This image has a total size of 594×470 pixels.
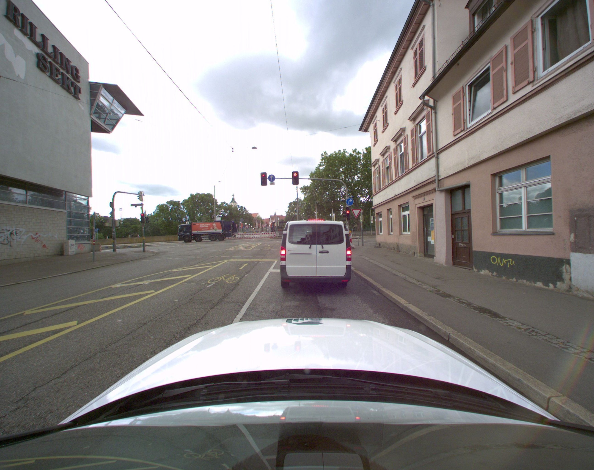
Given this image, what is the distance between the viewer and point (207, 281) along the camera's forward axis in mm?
7062

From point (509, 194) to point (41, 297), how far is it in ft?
42.4

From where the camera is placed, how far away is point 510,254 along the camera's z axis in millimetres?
6255

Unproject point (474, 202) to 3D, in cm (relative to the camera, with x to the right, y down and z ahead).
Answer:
(584, -104, 749)

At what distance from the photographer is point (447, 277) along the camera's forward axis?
696cm

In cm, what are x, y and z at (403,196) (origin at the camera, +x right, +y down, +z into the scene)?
(601, -213, 1301)

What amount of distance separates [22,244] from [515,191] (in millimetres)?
24290

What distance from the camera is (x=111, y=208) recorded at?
21.0 meters

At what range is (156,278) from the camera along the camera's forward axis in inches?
304

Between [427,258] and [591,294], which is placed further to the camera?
[427,258]

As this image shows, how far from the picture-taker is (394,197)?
14275mm

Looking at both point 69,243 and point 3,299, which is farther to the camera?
point 69,243

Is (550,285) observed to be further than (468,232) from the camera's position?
No

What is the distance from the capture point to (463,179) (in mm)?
7942

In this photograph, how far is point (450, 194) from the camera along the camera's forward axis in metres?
9.00

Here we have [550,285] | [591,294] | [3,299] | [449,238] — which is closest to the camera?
[591,294]

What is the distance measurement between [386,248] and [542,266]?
1065cm

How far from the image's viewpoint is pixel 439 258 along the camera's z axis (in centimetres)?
942

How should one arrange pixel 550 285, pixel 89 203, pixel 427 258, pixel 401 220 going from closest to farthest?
pixel 550 285 → pixel 427 258 → pixel 401 220 → pixel 89 203

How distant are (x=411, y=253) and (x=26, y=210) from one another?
76.9 feet

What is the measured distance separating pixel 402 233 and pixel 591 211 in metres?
9.46

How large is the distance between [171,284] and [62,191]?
52.8 ft

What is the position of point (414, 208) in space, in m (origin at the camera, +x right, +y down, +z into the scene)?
(5.97, -1.31, 11.73)
